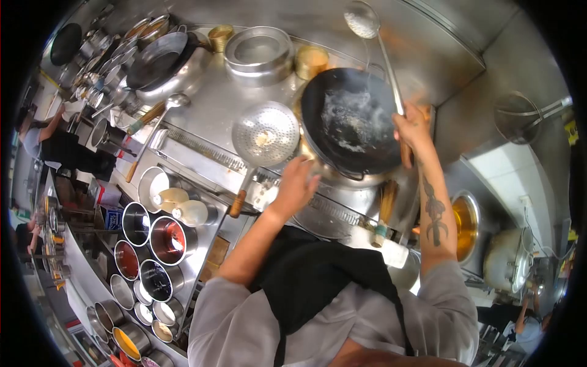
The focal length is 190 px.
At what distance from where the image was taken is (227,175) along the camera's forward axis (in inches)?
27.81

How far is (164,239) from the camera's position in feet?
1.98

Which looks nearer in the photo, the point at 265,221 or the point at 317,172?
the point at 265,221

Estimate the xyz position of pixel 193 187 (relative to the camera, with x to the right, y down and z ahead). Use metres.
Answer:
(-0.425, 0.003, 0.699)

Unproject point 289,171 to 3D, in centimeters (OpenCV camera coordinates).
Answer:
(-1.6, -3.8, 45.7)

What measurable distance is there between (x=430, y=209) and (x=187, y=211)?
2.062 ft

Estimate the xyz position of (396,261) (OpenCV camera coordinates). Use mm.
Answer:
(414, 303, 641)

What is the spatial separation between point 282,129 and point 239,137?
178 mm

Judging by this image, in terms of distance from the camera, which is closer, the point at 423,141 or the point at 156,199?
the point at 423,141

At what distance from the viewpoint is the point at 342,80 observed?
25.98 inches

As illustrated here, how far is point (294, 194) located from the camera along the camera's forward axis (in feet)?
1.41

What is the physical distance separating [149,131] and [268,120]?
1.929ft

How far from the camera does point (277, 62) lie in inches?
28.68

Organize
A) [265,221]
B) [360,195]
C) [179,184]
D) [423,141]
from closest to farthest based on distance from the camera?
[423,141], [265,221], [179,184], [360,195]

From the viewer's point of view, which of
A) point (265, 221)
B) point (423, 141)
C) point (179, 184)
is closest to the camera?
point (423, 141)

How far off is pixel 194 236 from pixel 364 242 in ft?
2.15

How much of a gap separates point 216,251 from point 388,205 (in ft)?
2.81

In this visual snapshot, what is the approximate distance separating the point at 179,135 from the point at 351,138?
793mm

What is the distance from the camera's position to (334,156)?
26.92 inches

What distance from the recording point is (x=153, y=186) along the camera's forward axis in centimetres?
62.1

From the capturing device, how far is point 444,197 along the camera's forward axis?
29.6 centimetres

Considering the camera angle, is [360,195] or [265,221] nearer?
[265,221]

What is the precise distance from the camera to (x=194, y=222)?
0.53 metres
